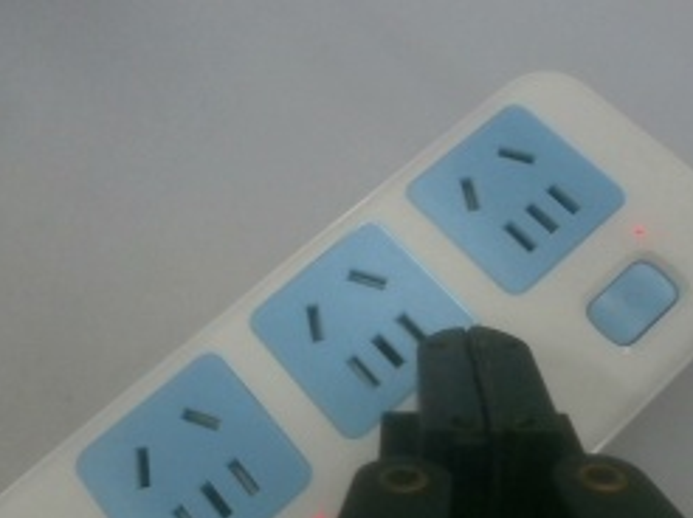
- If the picture were mirrored top-to-bottom, would the strip at 240,423 then sit nearer the top edge than the blue switch at 632,302?
- yes
- If the strip at 240,423 drifted to the left in the image, would it gain clearance from the blue switch at 632,302?
- yes
- When the blue switch at 632,302 is pulled away from the strip at 240,423, which side of the blue switch at 632,302 goes first, left or right?
- right
